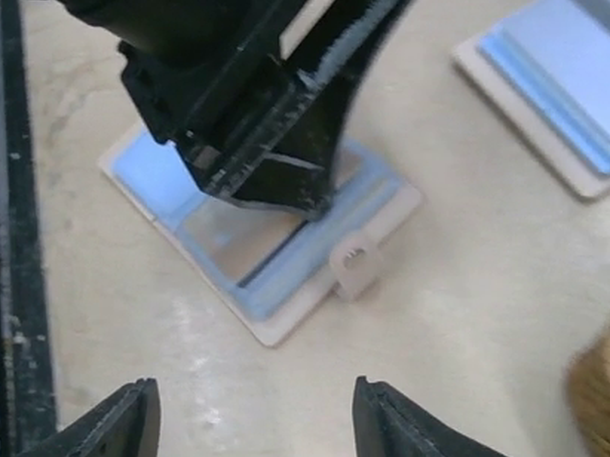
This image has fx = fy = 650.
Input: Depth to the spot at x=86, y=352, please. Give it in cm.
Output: Approximately 32.8 centimeters.
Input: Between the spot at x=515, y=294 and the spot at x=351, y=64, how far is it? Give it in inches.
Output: Approximately 5.0 inches.
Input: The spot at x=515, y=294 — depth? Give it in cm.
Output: Approximately 28.6 centimeters.
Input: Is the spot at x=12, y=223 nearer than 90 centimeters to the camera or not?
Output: Yes.
